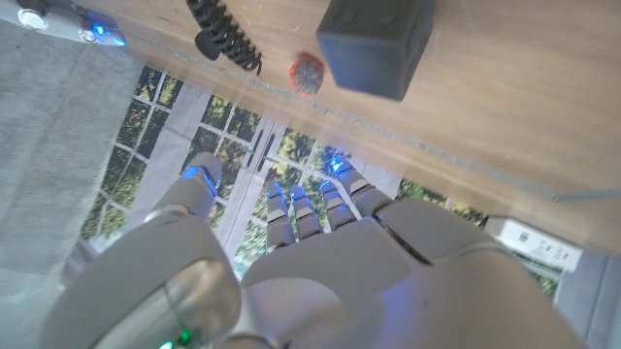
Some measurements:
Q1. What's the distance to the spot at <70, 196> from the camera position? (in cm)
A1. 84.4

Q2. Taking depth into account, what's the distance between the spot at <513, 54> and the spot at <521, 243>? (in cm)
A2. 50.7

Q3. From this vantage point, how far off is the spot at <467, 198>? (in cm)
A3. 48.0

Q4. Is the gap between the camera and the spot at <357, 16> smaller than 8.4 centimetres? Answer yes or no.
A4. No.

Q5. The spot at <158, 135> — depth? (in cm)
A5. 84.1

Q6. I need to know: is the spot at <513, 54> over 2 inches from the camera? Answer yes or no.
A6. Yes.

